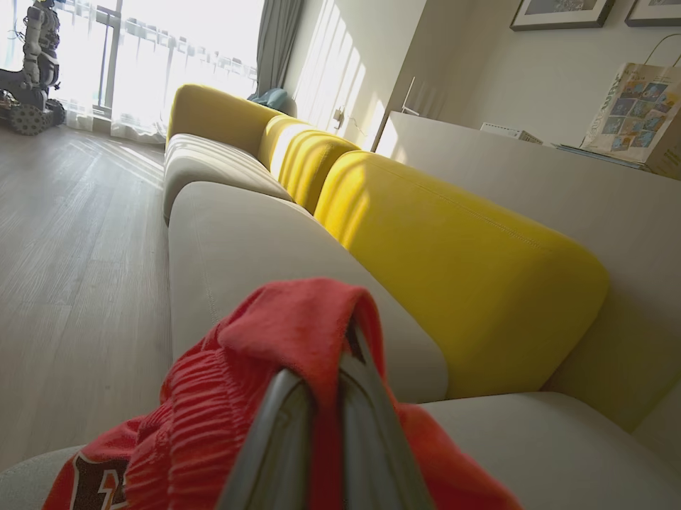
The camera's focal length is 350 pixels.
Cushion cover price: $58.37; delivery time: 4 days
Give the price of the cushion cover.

$58.37

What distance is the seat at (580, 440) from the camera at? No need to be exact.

0.7 meters.

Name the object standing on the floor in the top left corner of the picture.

It is a dark wheeled robot or machine standing near the window.

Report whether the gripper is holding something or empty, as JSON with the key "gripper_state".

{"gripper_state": "holding something"}

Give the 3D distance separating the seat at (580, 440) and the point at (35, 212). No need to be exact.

2.0 meters.

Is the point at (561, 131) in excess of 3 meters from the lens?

Nope.

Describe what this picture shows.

A gripper holds a piece of red fabric in front of a long sofa with yellow backrests and pale seats, in a sunlit room with a wooden-look floor and a curtained window.

